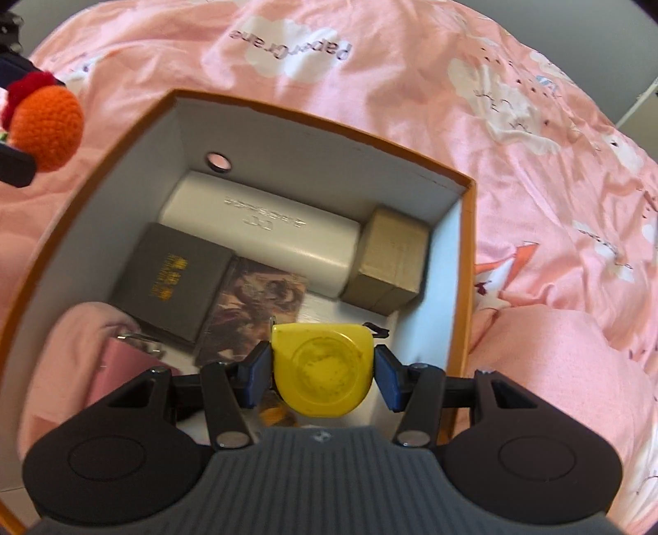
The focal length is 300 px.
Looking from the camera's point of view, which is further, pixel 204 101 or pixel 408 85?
pixel 408 85

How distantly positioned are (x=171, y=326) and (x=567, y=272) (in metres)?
0.358

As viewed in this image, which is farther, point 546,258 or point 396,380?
point 546,258

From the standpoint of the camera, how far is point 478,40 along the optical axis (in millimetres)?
448

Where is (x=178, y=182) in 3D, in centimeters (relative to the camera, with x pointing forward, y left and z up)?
(22.8, 12.2, 7.8)

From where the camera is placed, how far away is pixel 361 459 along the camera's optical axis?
4.8cm

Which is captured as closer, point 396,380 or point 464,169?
point 396,380

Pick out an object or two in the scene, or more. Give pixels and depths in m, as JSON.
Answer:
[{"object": "dark book", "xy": [172, 280], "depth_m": 0.194}, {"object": "box", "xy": [320, 123], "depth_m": 0.171}, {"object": "yellow tape measure", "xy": [323, 377], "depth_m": 0.134}, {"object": "picture card", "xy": [254, 304], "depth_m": 0.208}, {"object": "white case", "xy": [262, 226], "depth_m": 0.227}, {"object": "tan carton", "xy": [390, 259], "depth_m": 0.202}]

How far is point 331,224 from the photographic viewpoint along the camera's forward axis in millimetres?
237

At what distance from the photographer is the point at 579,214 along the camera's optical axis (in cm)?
33.8

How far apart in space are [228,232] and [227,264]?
2.7 cm

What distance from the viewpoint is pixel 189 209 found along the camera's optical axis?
0.730 ft

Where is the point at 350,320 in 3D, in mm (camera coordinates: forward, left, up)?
(238, -20, -34)

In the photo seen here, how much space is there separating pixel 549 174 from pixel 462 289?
1.193 feet

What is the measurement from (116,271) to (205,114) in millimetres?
127

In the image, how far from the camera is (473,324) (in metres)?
0.230

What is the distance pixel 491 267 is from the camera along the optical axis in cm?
26.4

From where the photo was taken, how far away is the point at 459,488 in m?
0.041
